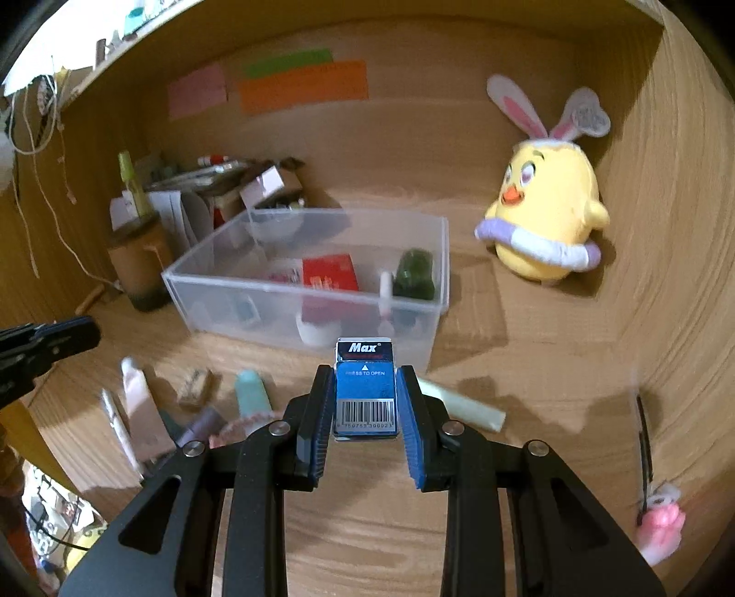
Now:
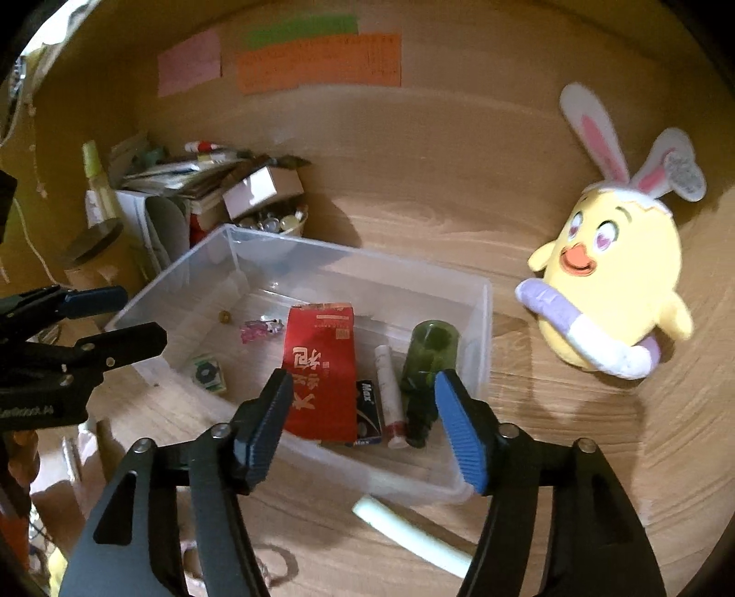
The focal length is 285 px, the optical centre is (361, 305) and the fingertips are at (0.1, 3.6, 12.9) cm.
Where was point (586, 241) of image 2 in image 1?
[515, 181]
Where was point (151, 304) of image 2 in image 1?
[189, 269]
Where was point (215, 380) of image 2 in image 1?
[252, 309]
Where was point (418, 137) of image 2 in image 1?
[385, 134]
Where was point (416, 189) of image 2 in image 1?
[389, 173]
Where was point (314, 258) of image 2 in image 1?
[318, 234]
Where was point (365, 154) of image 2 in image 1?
[347, 152]
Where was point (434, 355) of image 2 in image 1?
[416, 276]
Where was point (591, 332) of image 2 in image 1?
[529, 237]
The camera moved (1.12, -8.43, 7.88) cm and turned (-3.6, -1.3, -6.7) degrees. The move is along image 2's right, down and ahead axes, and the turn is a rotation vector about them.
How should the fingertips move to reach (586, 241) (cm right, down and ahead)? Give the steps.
Same point in image 1: (515, 181)
Lens distortion: too large to triangulate
Depth by eye ~ 17.9 cm
Right of the camera ~ 18.9 cm
Down from the camera ~ -5.4 cm
Offset = (right, down, depth) - fingertips = (18.9, -5.4, 17.9) - (0.1, 3.6, 12.9) = (18.8, -9.0, 5.0) cm
Between the fingers? no
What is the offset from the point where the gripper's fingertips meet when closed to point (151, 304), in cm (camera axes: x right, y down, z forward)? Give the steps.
Same point in image 1: (189, 269)
Lens distortion: too large to triangulate
Depth by eye ~ 19.0 cm
Right of the camera ~ -17.6 cm
Down from the camera ~ -0.1 cm
Offset = (right, down, depth) - fingertips = (-17.6, -0.1, 19.0) - (0.1, 3.6, 12.9) = (-17.7, -3.7, 6.1) cm
Between the fingers? no
